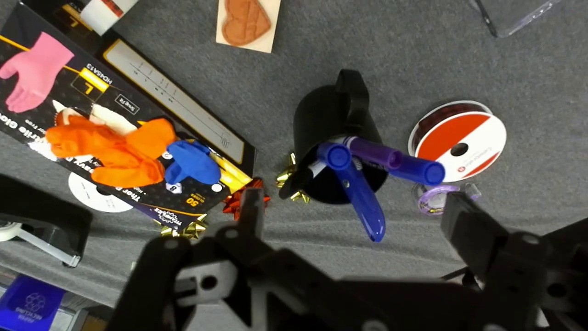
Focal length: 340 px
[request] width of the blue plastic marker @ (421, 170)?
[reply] approx. 1.5 cm
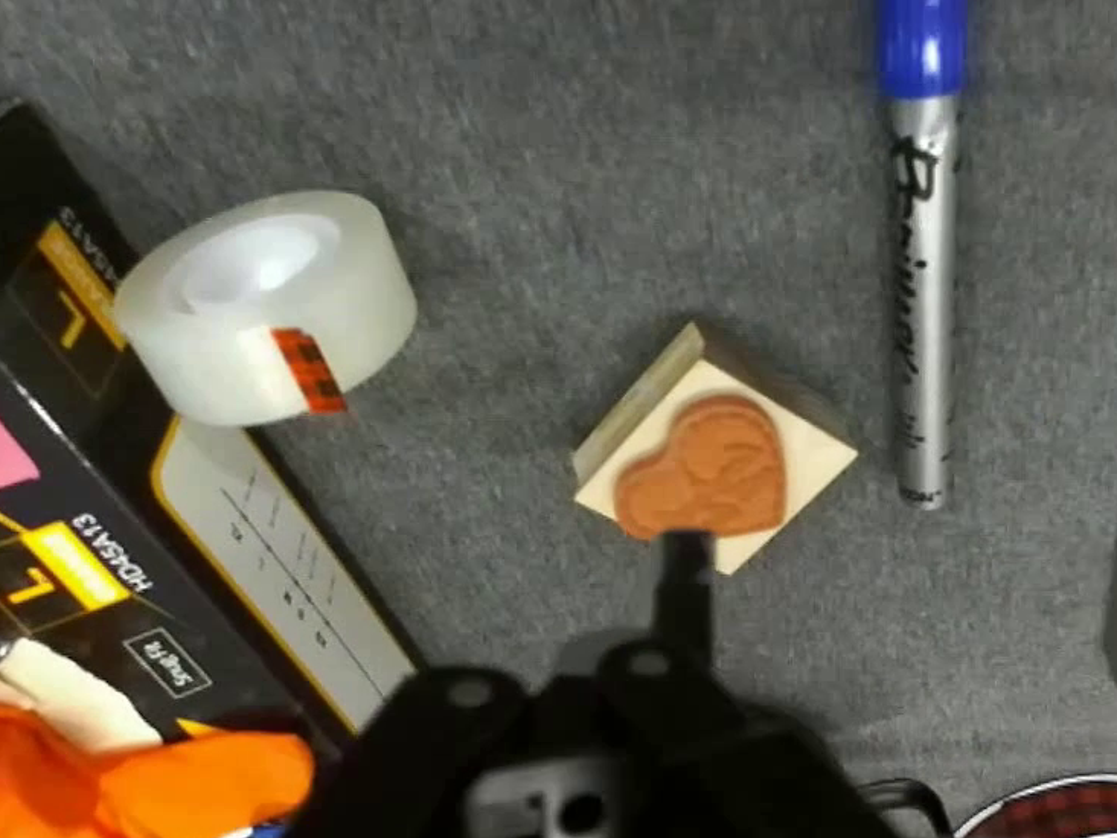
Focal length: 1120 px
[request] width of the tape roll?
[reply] approx. 5.2 cm
